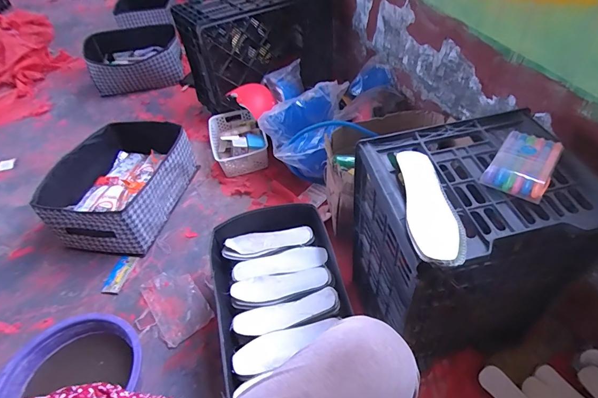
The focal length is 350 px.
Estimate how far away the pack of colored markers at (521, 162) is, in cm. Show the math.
Endpoints: (492, 159), (551, 181)
True span ≈ 9.8 cm
Apparent span = √((551 − 492)² + (181 − 159)²) = 63 px
Distance from the camera = focal length × true span / apparent span = 350 × 9.8 / 63 = 54.4 cm
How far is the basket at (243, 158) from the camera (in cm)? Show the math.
Endpoints: (231, 111), (247, 174)
True span ≈ 24.4 cm
Apparent span = √((247 − 231)² + (174 − 111)²) = 65 px
Distance from the camera = focal length × true span / apparent span = 350 × 24.4 / 65 = 131.4 cm
